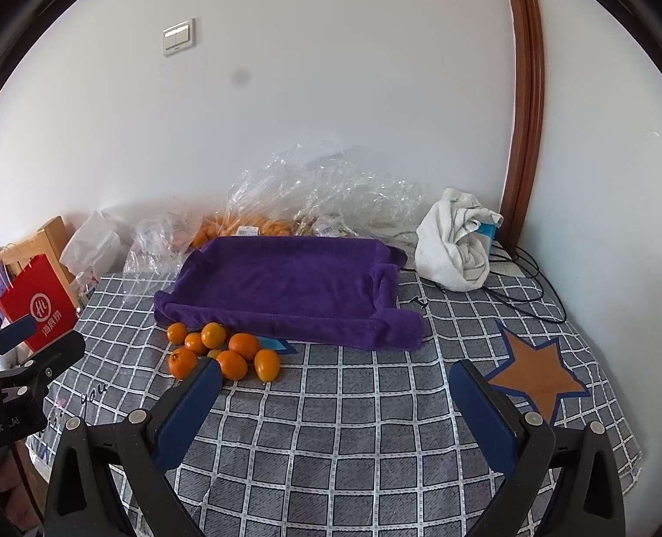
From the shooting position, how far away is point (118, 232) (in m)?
0.661

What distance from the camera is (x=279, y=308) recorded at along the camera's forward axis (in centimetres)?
39.2

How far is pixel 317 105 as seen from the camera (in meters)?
0.497

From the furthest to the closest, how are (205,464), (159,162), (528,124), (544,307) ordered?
(159,162)
(528,124)
(544,307)
(205,464)

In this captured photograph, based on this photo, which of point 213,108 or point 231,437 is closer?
point 231,437

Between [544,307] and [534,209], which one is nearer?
[544,307]

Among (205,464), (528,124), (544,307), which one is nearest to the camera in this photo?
(205,464)

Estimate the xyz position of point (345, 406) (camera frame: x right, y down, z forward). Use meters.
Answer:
(0.015, 0.151, 0.265)

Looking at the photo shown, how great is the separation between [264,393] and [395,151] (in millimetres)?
535

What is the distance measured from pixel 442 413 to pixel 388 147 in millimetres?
523

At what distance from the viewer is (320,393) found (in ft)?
0.926

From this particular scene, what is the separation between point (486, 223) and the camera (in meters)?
0.440

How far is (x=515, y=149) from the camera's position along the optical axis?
489mm

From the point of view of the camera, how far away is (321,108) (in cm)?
50.2

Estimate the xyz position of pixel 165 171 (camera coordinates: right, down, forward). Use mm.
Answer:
(-431, -260, 570)

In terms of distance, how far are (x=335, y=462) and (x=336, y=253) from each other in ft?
1.161

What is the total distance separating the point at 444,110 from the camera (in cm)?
48.5

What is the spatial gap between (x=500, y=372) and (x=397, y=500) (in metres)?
0.203

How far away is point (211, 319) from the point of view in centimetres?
34.8

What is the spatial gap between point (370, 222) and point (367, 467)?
45.4cm

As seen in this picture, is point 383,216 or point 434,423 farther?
point 383,216

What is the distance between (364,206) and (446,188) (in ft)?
0.720

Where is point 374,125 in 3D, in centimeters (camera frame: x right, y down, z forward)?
(9.1, -31.2, 51.9)
